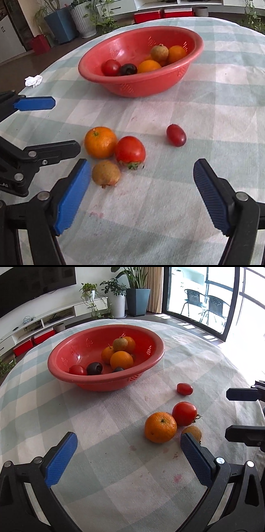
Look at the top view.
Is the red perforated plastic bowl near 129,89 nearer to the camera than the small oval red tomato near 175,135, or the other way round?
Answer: The nearer one is the small oval red tomato.
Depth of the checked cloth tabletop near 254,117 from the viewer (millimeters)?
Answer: Around 180 mm.
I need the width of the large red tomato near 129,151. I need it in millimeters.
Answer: I'd say 32 mm.
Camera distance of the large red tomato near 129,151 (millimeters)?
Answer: Roughly 164 mm.
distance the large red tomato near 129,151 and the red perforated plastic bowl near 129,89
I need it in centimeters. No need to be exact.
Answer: Estimated: 9 cm.
